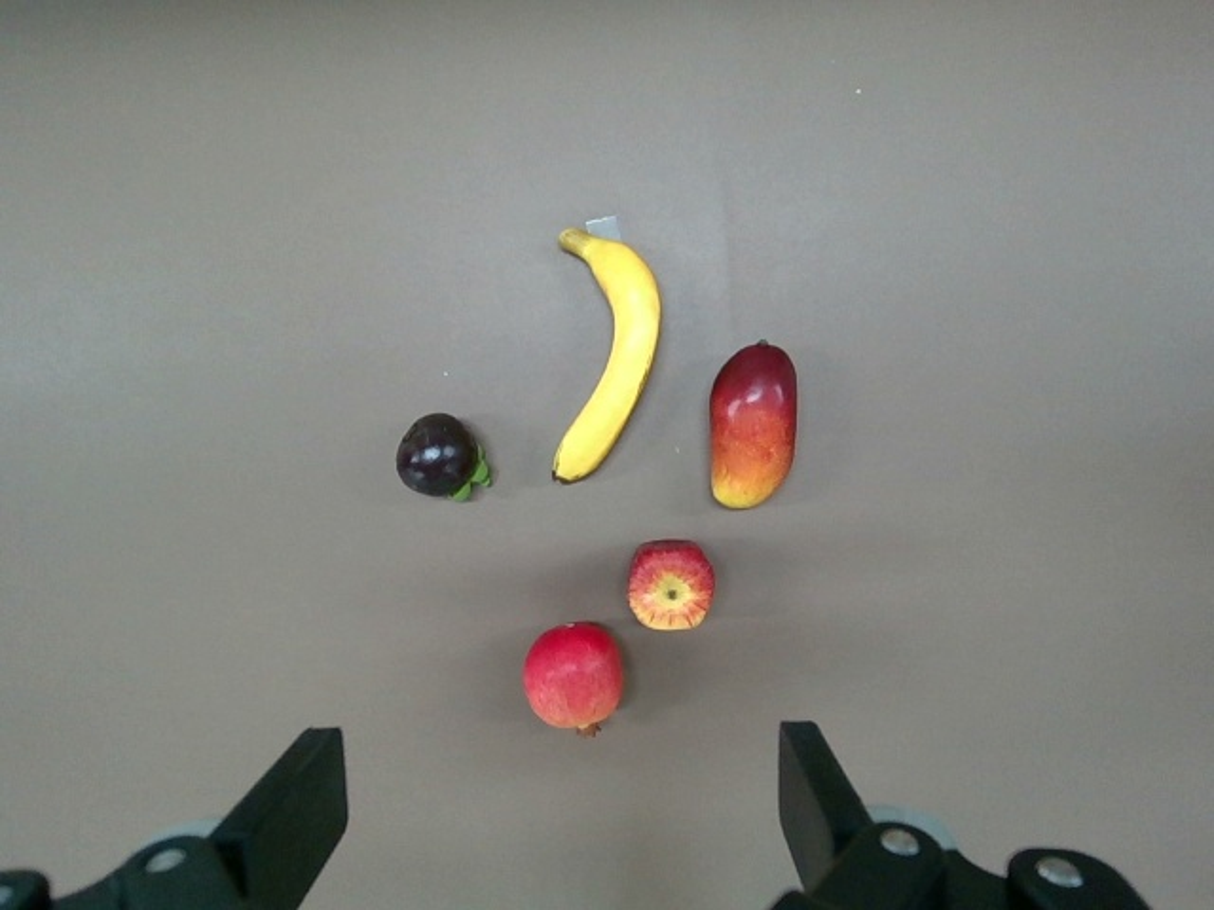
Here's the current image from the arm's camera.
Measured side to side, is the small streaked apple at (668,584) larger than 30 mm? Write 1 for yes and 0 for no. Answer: 1
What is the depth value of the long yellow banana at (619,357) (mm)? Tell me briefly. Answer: About 538 mm from the camera.
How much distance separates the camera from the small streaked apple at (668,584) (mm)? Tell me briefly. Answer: Estimated at 528 mm.
